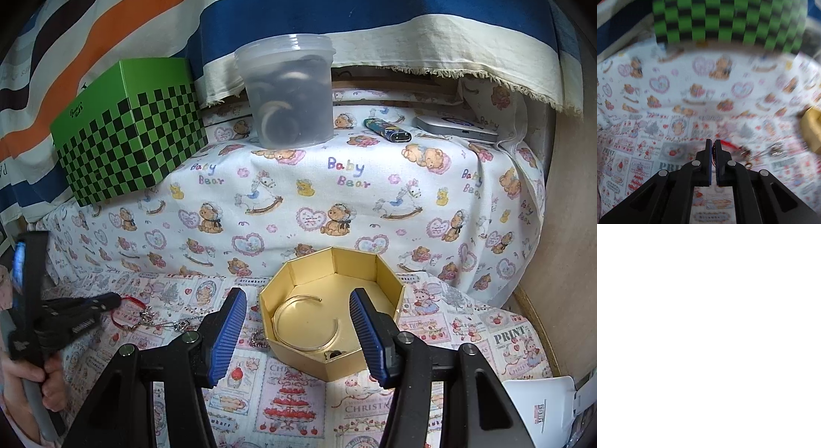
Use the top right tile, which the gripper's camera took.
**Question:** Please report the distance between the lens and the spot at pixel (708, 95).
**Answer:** 17.0cm from the camera.

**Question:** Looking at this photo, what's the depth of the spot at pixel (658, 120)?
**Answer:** I'd say 19.3cm.

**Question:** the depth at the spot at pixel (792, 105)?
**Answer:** The depth is 17.9cm.

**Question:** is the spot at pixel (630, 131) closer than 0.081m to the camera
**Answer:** no

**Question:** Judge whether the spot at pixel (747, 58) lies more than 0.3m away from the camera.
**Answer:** no

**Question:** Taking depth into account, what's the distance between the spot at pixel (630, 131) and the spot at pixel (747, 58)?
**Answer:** Around 24.6cm.

